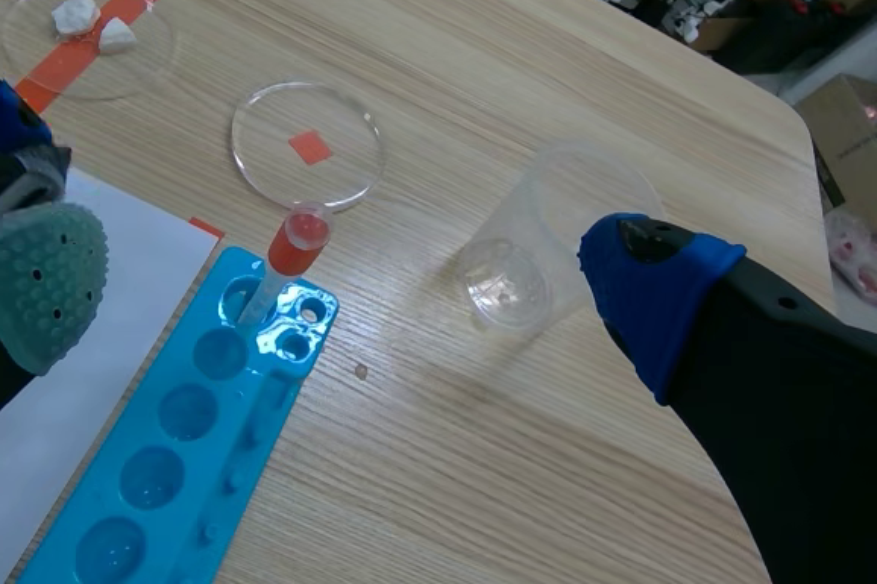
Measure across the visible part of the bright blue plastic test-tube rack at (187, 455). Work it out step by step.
Physical size ~ 5.3 cm
Opposite edges: (124, 407), (254, 488)
Size in pixels = sqrt((254 - 124)**2 + (488 - 407)**2) = 153 px
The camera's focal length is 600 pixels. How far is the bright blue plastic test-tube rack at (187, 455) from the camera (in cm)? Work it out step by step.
Distance from the camera = focal length * physical size / size in pixels = 600 * 5.3 / 153 = 20.8 cm
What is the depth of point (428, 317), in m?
0.33
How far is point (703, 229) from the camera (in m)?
0.44
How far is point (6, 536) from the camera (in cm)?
22.1
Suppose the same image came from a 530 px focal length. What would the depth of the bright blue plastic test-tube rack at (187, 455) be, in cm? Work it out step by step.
Distance from the camera = focal length * physical size / size in pixels = 530 * 5.3 / 153 = 18.4 cm
